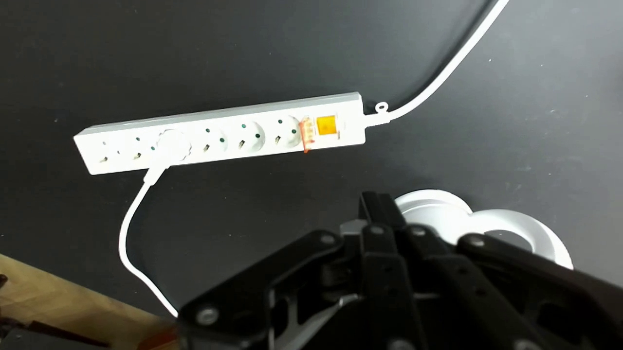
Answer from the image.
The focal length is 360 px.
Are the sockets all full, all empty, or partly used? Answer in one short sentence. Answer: The sockets are partly used, with most of them empty.
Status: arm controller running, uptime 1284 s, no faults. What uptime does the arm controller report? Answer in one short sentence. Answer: The arm controller reports an uptime of 1284 s.
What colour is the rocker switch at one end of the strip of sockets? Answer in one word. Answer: Orange
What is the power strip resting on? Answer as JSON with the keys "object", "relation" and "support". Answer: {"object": "power strip", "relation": "on", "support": "dark table"}
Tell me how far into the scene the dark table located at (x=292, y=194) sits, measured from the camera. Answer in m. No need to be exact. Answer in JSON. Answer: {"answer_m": 0.47}
